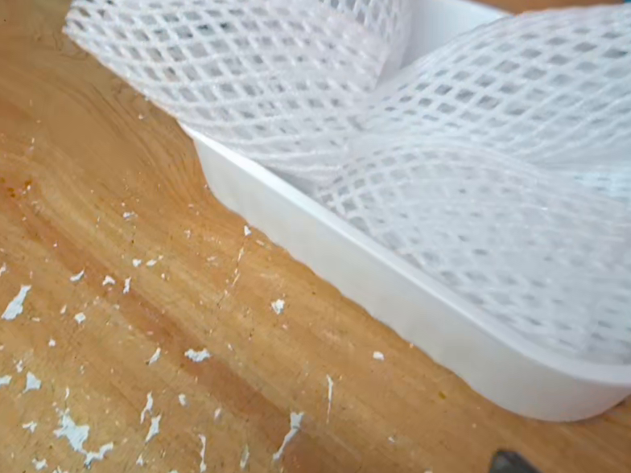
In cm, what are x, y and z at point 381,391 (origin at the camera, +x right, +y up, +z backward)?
(2.5, -6.1, -25.1)

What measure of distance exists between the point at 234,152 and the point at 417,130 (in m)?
0.083

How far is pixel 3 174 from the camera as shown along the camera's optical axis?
0.319 metres

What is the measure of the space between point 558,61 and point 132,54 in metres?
0.176

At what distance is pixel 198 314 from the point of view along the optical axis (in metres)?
0.268

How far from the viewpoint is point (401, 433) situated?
0.793 ft

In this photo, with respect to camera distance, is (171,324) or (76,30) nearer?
(76,30)

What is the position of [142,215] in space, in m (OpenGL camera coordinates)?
(-0.102, 0.012, -0.302)

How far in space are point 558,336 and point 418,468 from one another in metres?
0.076

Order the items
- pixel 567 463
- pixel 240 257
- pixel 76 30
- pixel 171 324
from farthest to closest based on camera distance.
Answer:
pixel 240 257 → pixel 171 324 → pixel 567 463 → pixel 76 30

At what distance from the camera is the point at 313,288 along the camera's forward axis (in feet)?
0.917

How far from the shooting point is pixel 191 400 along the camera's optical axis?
0.243 m

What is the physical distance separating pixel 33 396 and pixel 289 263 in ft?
0.451

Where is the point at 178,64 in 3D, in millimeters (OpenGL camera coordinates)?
(-58, 67, -214)

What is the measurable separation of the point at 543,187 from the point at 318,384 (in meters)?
0.119

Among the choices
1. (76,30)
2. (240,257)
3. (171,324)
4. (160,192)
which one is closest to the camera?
(76,30)

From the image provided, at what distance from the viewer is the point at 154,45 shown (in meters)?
0.213

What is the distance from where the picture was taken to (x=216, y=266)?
28.4 centimetres

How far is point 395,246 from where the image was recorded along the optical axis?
8.93 inches

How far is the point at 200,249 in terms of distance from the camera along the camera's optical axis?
0.290 metres

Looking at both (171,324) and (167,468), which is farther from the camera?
(171,324)

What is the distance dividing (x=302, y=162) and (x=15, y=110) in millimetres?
249
